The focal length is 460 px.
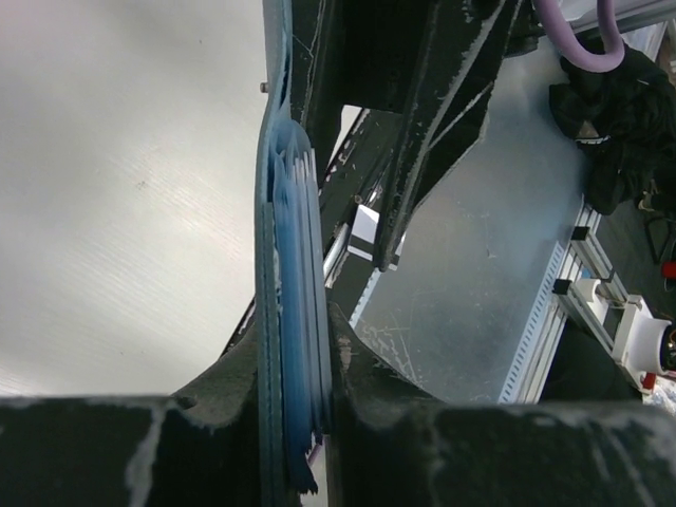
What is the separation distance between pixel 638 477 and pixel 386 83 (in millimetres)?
174

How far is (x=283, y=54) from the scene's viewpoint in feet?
0.42

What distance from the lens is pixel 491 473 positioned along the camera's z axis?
1.25 inches

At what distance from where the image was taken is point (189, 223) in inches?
15.26

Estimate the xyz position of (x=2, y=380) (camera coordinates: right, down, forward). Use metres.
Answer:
(-0.236, 0.090, 0.304)

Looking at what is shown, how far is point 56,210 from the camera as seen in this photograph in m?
0.32

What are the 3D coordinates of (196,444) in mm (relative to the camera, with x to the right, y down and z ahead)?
(-14, 18, 43)

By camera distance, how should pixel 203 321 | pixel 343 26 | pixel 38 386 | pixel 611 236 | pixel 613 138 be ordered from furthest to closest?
pixel 611 236
pixel 613 138
pixel 203 321
pixel 38 386
pixel 343 26

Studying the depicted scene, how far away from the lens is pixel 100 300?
0.34 metres

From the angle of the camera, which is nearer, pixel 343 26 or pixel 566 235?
pixel 343 26

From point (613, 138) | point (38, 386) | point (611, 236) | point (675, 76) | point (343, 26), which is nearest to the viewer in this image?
point (343, 26)

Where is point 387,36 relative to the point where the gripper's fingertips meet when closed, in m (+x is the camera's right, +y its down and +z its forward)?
(0.030, -0.100, 0.022)

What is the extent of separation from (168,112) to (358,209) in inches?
8.76

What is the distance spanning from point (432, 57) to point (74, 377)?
340 mm

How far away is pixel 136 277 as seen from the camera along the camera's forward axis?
361 millimetres

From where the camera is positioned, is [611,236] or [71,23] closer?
[71,23]

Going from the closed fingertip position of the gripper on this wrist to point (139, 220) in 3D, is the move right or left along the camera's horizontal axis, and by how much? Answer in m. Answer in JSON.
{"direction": "left", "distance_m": 0.149}

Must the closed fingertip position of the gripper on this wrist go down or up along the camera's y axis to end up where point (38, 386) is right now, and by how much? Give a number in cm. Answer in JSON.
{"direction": "down", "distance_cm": 7.8}

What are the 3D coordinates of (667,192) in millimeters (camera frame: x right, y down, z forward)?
(2541, -471, 3684)

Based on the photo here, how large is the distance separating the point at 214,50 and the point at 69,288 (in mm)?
235

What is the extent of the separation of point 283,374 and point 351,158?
0.44 m

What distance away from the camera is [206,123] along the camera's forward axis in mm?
392

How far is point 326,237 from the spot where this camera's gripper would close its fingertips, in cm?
33.9

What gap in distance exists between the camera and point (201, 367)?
15.81 inches

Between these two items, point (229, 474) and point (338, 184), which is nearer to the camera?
point (229, 474)

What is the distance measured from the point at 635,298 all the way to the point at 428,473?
112.8 cm

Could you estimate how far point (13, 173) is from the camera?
0.30 meters
